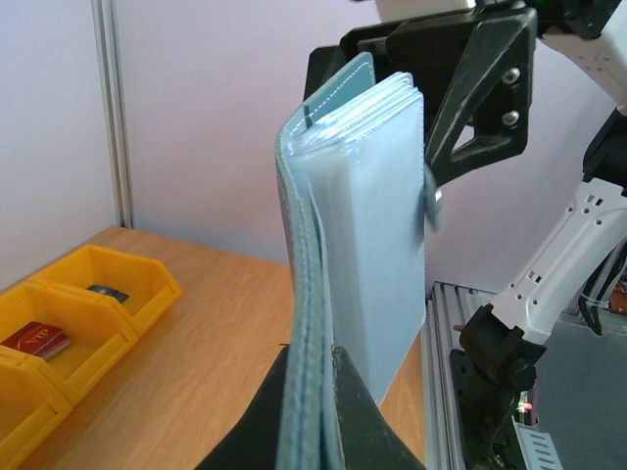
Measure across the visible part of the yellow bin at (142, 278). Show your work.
Actual span ~ 18.5 cm
Edge pixels: (68, 255), (167, 308)
Span in pixels = sqrt((167 - 68)**2 + (308 - 255)**2) = 112 px
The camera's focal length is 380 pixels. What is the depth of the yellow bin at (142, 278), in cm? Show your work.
Distance = focal length * actual span / span in pixels = 380 * 18.5 / 112 = 62.8 cm
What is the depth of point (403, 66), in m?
0.21
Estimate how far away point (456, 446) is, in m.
0.47
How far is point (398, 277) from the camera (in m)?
0.13
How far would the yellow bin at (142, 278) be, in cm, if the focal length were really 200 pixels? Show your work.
Distance = focal length * actual span / span in pixels = 200 * 18.5 / 112 = 33.0 cm
